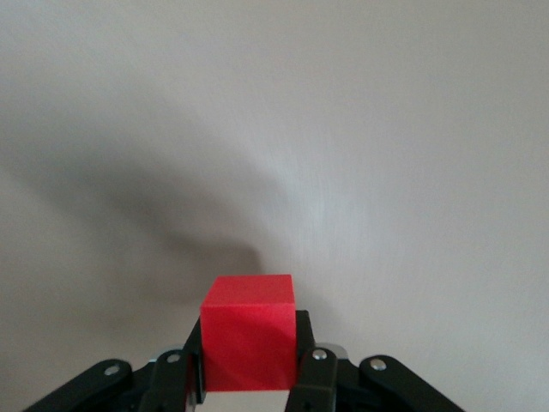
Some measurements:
viewer distance to the spot at pixel [171, 305]: 0.194 m
the spot at pixel [183, 230]/the red cube near [249, 342] farther from lens: the spot at pixel [183, 230]
the spot at pixel [27, 154] depth estimate: 0.183 m
the spot at pixel [141, 64] behind the spot at pixel [315, 358] (depth): 0.072 m
the spot at pixel [141, 64] to the red cube near [249, 342] straight line: 0.159 m
camera-to-spot at pixel [231, 361] distance: 0.121 m
